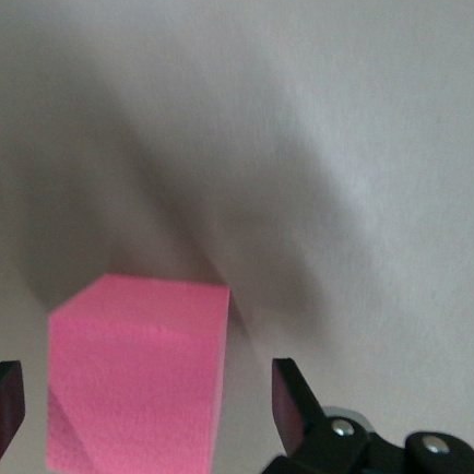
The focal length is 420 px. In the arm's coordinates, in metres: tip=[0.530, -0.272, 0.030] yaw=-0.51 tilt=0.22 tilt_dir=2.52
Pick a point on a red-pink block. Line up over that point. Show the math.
Red-pink block: at (135, 377)
Going straight down, the gripper lands at: (148, 367)
Offset right in the picture ~ 0.003 m
Offset up in the picture ~ 0.009 m (as if seen from straight overhead; perspective puts the point's pixel below the landing spot)
Picture right, in the arm's axes = (cos(yaw), sin(yaw)) = (cos(-0.51), sin(-0.51)) = (0.873, -0.488)
Picture up, in the arm's axes = (-sin(yaw), cos(yaw)) = (0.488, 0.873)
Move = offset right * picture right + offset up * picture up = 0.003 * (0.873, -0.488) + 0.009 * (0.488, 0.873) = (0.007, 0.006) m
Target = tip + move = (0.530, -0.272) + (0.007, 0.006) = (0.537, -0.266) m
Distance to move = sqrt(0.007**2 + 0.006**2) = 0.009 m
Lined up before the move (within 0.02 m)? 0.009 < 0.02, so yes
